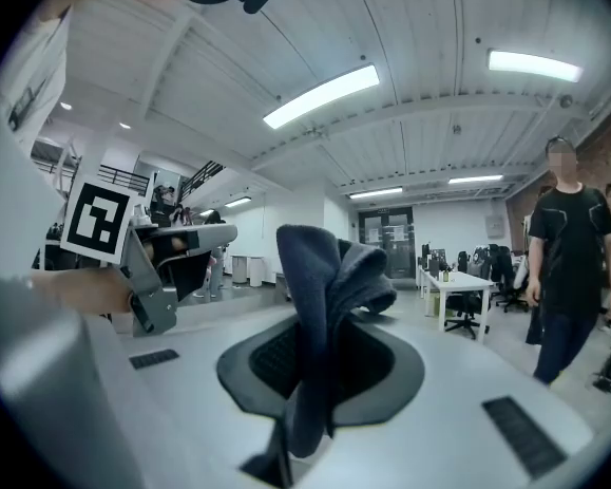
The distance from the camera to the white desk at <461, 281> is 130.9 centimeters.
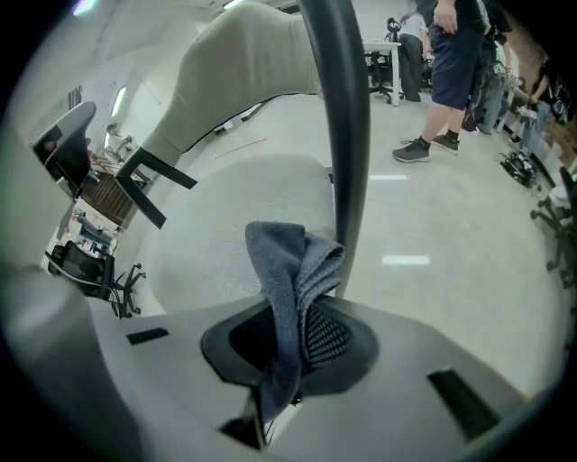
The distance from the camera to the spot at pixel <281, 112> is 192.6 centimeters.
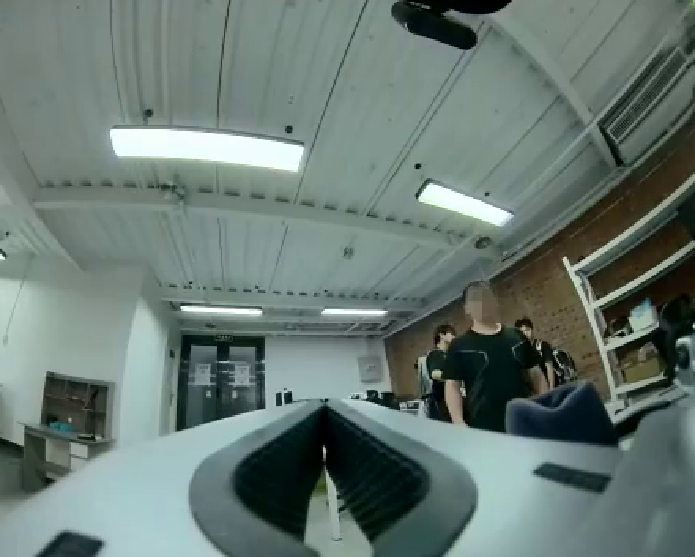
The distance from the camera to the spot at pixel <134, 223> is 189.6 centimeters.
